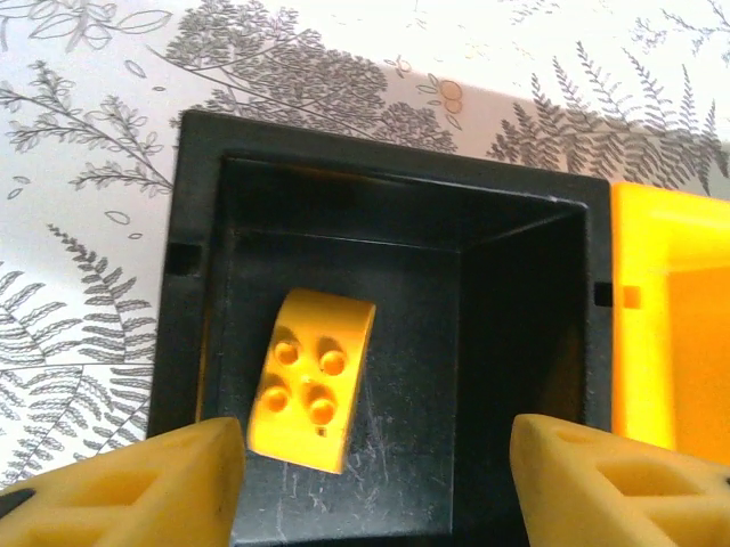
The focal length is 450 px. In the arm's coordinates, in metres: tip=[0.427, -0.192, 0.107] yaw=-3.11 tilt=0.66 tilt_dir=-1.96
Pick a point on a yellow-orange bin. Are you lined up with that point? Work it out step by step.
Yellow-orange bin: pixel (670, 234)
Spot straight below the gripper: (323, 401)
Gap right in the image ≈ 0.106 m
Gap up in the image ≈ 0.052 m
Image right, in the arm's axes = (cos(yaw), sin(yaw)) = (cos(-3.11), sin(-3.11)) = (-1.000, -0.032)
Image up, in the arm's axes = (-sin(yaw), cos(yaw)) = (0.032, -1.000)
Move = gap right × image right + gap up × image up = 0.106 × (-1.000, -0.032) + 0.052 × (0.032, -1.000) = (-0.104, -0.055) m
New position = tip + move = (0.427, -0.192) + (-0.104, -0.055) = (0.323, -0.247) m
Length of the move = √((-0.104)² + (-0.055)²) = 0.118 m
Lined up (within 0.02 m)? 0.118 ≥ 0.02, so no
